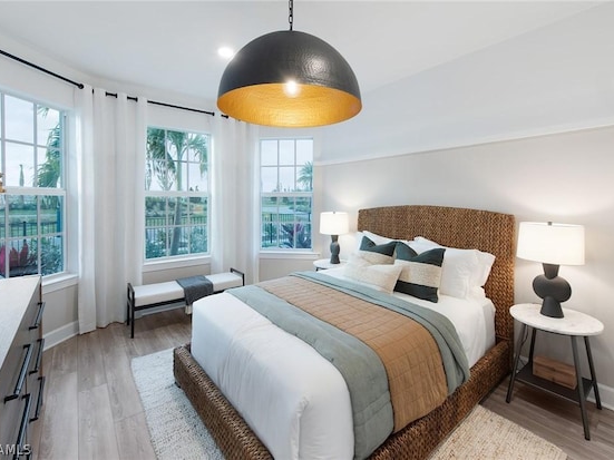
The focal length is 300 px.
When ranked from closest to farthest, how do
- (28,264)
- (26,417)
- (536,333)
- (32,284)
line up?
(26,417) → (32,284) → (536,333) → (28,264)

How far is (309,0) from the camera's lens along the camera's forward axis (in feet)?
6.66

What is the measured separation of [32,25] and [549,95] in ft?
13.5

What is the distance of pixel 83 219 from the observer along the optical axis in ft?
10.4

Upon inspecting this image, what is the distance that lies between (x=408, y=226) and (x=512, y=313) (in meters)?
1.29

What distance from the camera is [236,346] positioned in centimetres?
168

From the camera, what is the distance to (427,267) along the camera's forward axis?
94.7 inches

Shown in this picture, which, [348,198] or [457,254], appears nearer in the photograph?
[457,254]

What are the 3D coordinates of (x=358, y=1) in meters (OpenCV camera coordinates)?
(0.36, -1.58, 2.07)

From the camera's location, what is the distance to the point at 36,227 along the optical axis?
118 inches

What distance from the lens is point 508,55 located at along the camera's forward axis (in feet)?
8.22

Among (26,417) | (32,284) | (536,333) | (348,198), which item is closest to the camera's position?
(26,417)

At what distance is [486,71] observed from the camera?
104 inches

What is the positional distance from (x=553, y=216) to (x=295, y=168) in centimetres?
312

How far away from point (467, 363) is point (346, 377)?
1.04 m

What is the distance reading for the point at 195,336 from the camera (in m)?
2.17

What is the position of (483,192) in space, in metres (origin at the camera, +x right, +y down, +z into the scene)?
(1.61, -0.35, 2.70)

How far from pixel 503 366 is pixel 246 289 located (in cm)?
215

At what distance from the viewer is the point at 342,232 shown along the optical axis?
3720mm

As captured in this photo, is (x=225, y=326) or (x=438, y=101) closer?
(x=225, y=326)

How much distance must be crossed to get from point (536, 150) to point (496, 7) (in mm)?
1104

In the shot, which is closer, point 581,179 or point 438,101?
point 581,179

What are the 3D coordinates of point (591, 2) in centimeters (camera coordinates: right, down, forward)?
(199, -159, 205)
